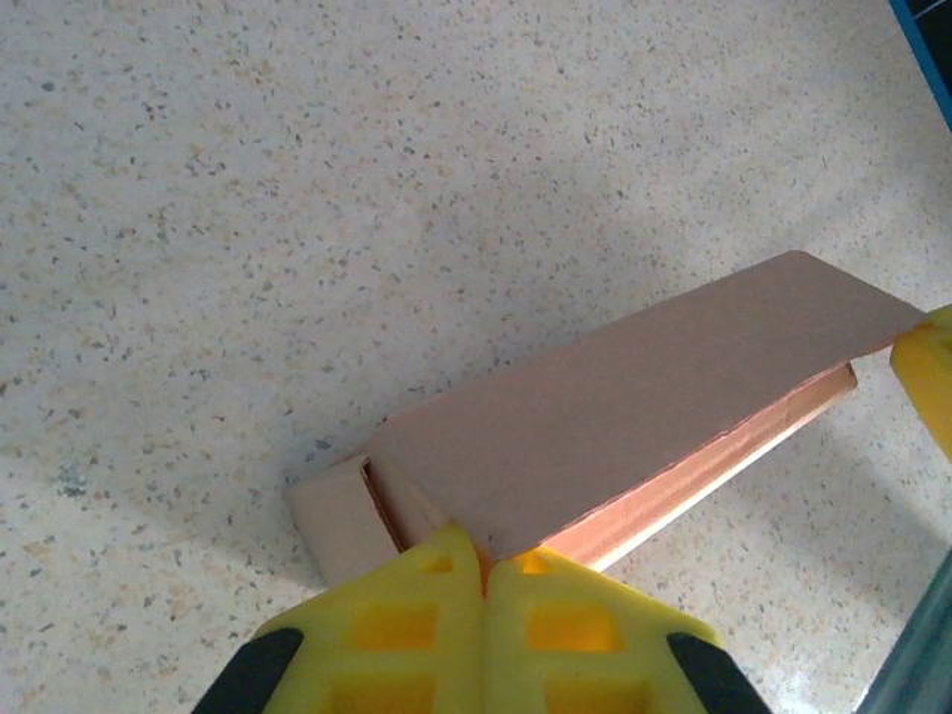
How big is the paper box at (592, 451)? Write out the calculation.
Physical size ~ 18.7 cm
Edge pixels: (319, 566), (921, 313)
Size in the image = sqrt((921 - 319)**2 + (566 - 313)**2) = 653 px
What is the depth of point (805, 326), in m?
0.146
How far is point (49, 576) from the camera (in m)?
0.159
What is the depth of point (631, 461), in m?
0.107
